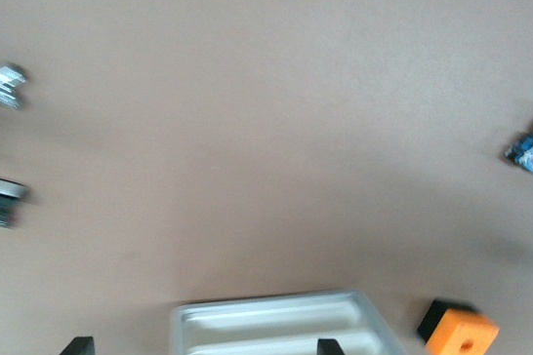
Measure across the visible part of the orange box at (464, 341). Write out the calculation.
Actual span ≈ 8.5 cm
Edge pixels: (438, 325), (483, 353)
Apparent span = √((483 - 438)² + (353 - 325)²) = 53 px
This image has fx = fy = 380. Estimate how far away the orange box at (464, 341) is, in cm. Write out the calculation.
Distance from the camera = focal length · actual span / apparent span = 380 · 8.5 / 53 = 60.9 cm
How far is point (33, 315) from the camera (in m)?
0.566
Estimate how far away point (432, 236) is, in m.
0.561
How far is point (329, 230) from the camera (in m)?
0.543
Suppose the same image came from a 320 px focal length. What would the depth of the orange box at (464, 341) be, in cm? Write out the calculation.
Distance from the camera = focal length · actual span / apparent span = 320 · 8.5 / 53 = 51.3 cm
